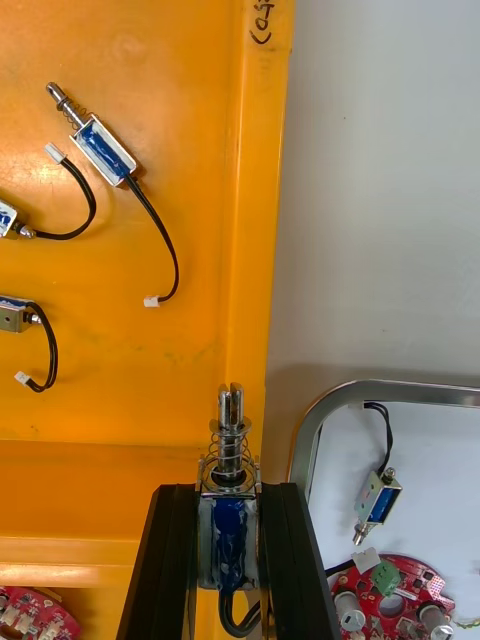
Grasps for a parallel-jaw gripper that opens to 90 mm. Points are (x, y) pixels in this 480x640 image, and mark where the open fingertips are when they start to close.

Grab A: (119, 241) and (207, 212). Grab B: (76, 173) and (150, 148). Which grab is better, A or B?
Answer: A

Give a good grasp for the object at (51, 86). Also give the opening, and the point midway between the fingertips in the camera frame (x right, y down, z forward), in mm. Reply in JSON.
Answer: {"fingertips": [[134, 228], [189, 221]], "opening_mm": 28, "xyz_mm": [-35, -43, 200]}

